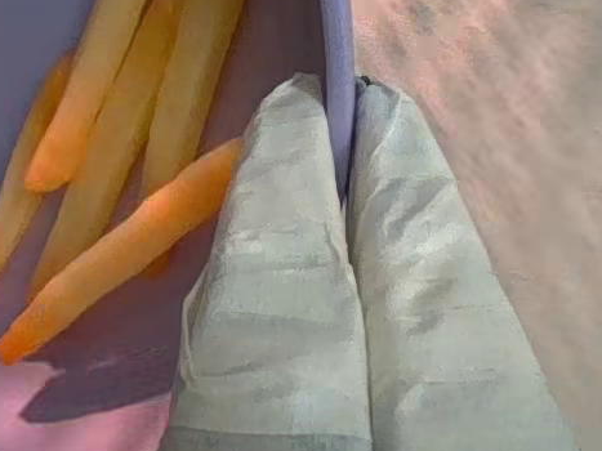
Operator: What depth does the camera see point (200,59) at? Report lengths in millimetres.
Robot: Roughly 146 mm.
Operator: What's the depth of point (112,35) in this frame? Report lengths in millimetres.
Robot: I'd say 152 mm.
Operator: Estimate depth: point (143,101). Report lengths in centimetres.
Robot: Its depth is about 15.7 cm.
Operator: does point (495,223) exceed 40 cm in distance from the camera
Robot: No.
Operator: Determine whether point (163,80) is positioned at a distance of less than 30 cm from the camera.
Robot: Yes.
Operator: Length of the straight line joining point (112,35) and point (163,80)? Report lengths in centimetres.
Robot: About 1.3 cm apart.
